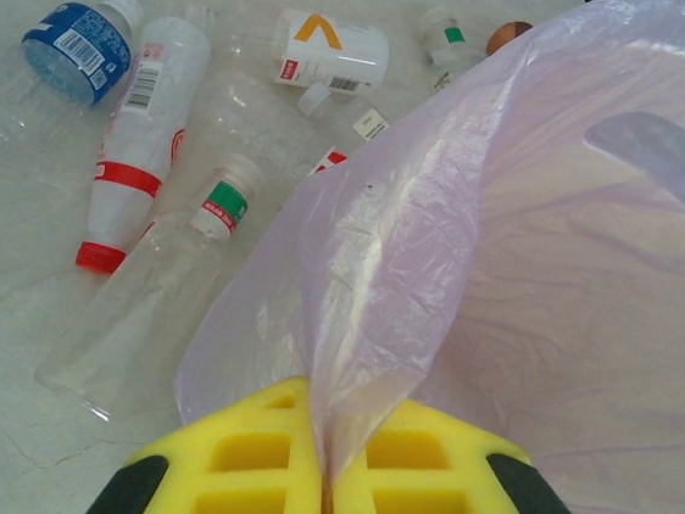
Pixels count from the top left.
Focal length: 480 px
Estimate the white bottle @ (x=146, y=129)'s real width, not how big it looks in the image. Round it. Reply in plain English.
I'd estimate 0.05 metres.
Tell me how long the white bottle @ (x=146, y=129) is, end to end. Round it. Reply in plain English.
I'd guess 0.20 metres.
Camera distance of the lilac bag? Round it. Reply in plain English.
Depth: 0.21 metres.
